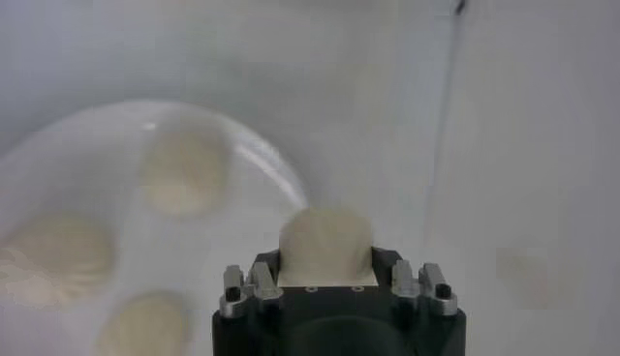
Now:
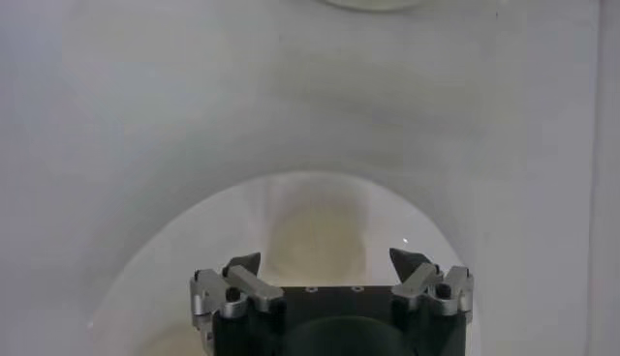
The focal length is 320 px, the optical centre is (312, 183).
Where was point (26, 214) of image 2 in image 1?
out of view
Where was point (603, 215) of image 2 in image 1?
[459, 174]
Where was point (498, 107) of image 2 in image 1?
[375, 69]
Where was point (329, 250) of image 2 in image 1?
[206, 161]
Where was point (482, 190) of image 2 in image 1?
[354, 135]
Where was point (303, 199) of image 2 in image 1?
[185, 113]
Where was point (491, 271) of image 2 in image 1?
[355, 204]
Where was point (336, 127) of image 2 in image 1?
[224, 60]
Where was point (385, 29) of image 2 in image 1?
out of view
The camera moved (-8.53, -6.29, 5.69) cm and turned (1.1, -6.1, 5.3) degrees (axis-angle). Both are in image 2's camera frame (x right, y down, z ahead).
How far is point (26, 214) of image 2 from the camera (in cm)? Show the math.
Same point in image 1: out of view, so can't triangulate
Depth by eye ≈ 21.1 cm
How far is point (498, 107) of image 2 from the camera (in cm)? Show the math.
Same point in image 1: (375, 69)
Lens distortion: small
Corrected for the turn = (375, 69) rotated by (-1.1, 6.1, -5.3) degrees = (400, 66)
Parallax in x = 400 - 498 = -98 px
Pixels from centre = 400 - 312 = 88 px
Depth = (focal length · move right - pixels from centre · move ahead) / parallax = (320 · (-8.53) - 88 · 5.69) / (-98) = (-2729.6 - 500.72) / (-98) = -3230.32 / (-98) = 33.0 cm
